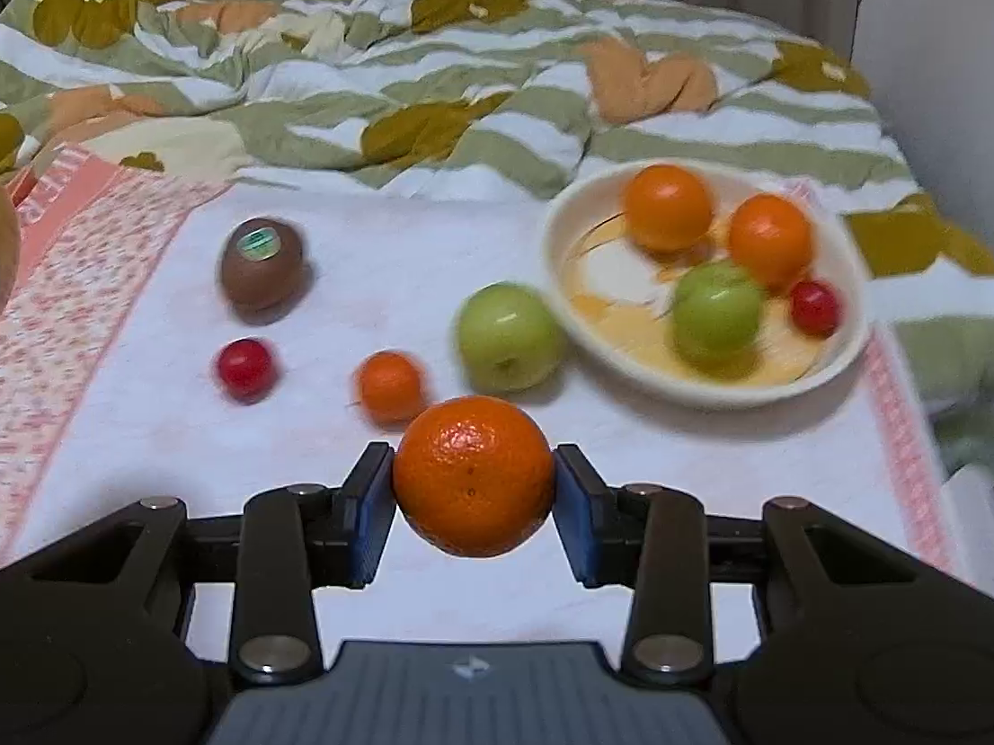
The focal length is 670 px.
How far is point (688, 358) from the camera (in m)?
0.348
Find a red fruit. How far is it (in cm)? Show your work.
Position in the image: (244, 367)
Edge pixels: (234, 342), (261, 400)
Size in the image = √((261 - 234)² + (400 - 342)²) = 64 px
Real size ≈ 3.4 cm
Depth = focal length · real size / size in the image = 670 · 3.4 / 64 = 35.6 cm
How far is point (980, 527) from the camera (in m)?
0.234
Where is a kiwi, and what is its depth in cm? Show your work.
Position in the image: (262, 268)
Edge pixels: (249, 218), (275, 319)
Size in the image = √((275 - 249)² + (319 - 218)²) = 104 px
Real size ≈ 6.2 cm
Depth = focal length · real size / size in the image = 670 · 6.2 / 104 = 39.9 cm
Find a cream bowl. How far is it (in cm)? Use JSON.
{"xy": [847, 341], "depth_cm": 32.3}
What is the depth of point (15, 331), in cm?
38.2
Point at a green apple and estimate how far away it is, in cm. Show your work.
Position in the image: (510, 337)
Edge pixels: (475, 293), (537, 389)
Size in the image = √((537 - 475)² + (389 - 293)²) = 114 px
Real size ≈ 5.6 cm
Depth = focal length · real size / size in the image = 670 · 5.6 / 114 = 32.9 cm
